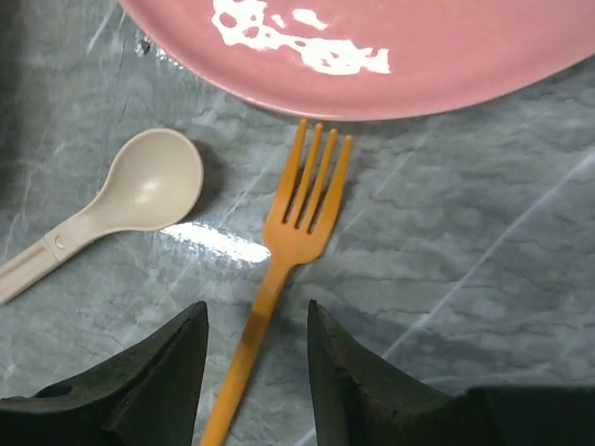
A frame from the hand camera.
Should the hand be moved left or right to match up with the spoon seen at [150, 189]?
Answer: Left.
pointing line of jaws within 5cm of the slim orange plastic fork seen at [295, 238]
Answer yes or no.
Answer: Yes.
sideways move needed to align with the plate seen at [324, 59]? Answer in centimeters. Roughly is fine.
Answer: 2cm right.
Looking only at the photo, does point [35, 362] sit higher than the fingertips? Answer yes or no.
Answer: No.
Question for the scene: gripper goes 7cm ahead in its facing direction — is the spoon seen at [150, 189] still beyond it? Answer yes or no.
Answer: No.
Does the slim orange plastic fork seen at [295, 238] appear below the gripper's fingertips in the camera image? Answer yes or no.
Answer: No.
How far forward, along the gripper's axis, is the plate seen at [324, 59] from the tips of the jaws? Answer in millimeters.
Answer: Approximately 52mm.
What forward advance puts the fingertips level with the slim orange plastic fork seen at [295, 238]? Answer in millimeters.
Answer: Approximately 21mm.
